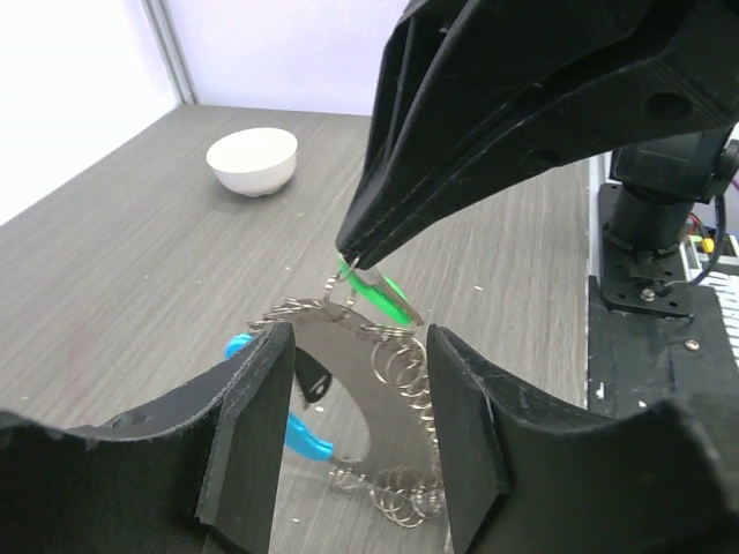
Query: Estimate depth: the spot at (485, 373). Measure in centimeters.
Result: Somewhere near 10 cm.
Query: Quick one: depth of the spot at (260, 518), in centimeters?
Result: 10 cm or so.
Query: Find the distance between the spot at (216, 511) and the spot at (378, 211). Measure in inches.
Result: Roughly 4 in in a straight line.
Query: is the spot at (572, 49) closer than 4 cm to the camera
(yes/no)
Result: No
